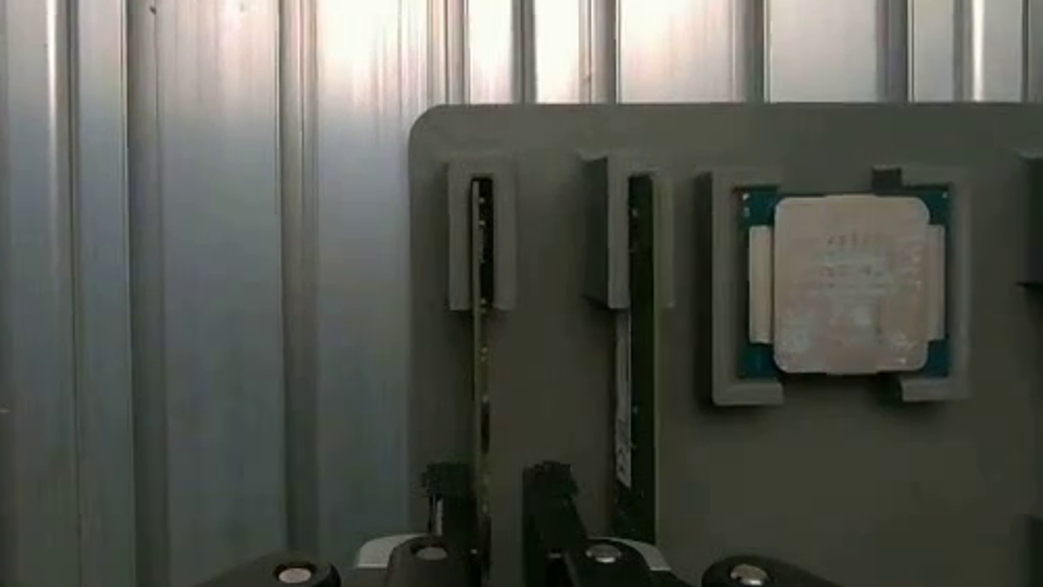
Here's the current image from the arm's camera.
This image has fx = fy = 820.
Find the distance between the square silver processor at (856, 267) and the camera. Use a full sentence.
The distance from the camera to the square silver processor at (856, 267) is 0.196 m.
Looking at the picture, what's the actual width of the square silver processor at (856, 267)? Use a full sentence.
The true width of the square silver processor at (856, 267) is 0.043 m.
